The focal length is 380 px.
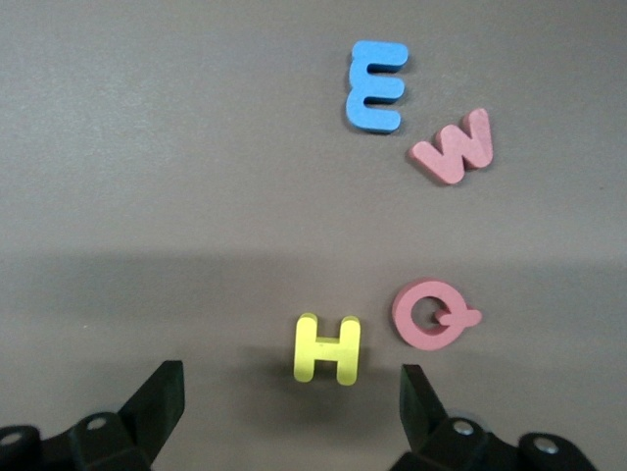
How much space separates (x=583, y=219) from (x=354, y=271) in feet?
0.352

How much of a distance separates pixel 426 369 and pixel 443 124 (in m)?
0.115

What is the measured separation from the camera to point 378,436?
7.35 inches

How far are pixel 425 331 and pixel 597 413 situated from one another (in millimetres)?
94

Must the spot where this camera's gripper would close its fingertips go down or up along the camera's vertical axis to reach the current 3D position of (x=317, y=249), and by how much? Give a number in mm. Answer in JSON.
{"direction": "up", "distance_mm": 58}

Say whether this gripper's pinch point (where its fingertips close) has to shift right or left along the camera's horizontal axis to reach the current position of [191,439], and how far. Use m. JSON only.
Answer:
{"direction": "left", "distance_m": 0.053}

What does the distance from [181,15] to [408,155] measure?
120 mm

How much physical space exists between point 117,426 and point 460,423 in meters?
0.096

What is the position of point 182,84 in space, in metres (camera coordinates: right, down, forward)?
(-0.061, -0.071, 0.172)

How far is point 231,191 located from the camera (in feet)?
0.580

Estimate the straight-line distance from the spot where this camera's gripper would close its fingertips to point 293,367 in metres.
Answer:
0.020

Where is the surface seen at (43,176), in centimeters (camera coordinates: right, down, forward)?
(-13.0, -3.0, 17.9)

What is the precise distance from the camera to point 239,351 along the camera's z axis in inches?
7.28

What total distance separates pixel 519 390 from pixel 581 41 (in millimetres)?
160

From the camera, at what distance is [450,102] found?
169 millimetres

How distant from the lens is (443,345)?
0.173 m

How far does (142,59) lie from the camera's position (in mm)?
172

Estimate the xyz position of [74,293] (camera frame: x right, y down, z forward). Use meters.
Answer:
(-0.119, 0.027, 0.185)

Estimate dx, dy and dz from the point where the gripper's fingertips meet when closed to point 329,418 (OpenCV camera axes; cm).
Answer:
(1.7, 2.6, 2.3)

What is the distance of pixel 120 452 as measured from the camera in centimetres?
8.7

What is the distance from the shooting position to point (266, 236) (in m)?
0.178

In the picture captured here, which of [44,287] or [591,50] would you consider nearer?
[591,50]

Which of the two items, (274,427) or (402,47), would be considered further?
(274,427)

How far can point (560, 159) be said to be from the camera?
169mm
